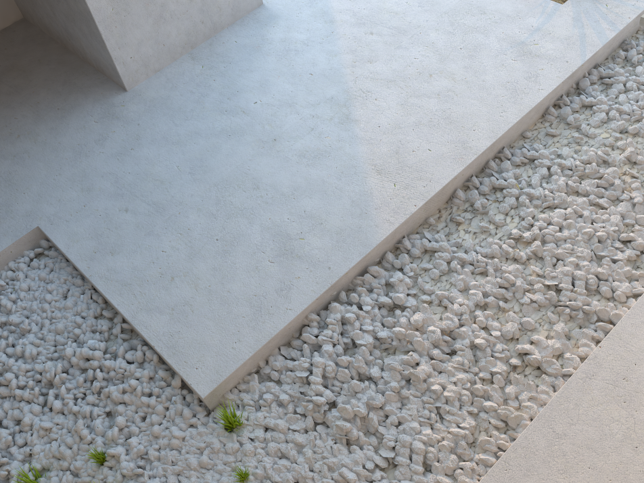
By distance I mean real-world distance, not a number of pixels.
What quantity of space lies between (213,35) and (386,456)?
8.04ft

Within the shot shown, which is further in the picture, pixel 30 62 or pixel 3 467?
pixel 30 62

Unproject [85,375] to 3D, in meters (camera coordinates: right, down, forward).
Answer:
(-0.89, 0.50, 2.20)

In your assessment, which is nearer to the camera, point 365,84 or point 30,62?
point 365,84

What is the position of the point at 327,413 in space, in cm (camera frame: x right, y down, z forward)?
(2, 59, 199)

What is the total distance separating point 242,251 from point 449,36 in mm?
1580

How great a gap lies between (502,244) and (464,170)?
1.17 feet

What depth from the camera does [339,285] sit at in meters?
2.27

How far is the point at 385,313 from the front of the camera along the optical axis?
7.34 ft

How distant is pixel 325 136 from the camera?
2.74 metres

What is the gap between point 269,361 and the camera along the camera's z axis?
214 centimetres

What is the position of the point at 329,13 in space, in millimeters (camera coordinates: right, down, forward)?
(40, -1209, 3336)

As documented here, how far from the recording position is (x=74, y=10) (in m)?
2.95

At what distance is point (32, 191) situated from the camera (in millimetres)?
2741

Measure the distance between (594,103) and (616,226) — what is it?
2.35 ft

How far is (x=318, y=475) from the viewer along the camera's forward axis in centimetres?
187

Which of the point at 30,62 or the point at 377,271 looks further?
the point at 30,62

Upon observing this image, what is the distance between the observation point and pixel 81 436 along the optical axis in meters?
2.01

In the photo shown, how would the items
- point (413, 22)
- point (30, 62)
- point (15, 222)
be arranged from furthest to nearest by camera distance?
point (30, 62)
point (413, 22)
point (15, 222)

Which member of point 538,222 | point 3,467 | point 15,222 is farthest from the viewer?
point 15,222

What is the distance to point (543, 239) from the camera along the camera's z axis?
2.37m

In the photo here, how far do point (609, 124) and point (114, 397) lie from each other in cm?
238

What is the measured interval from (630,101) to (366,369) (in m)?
1.77
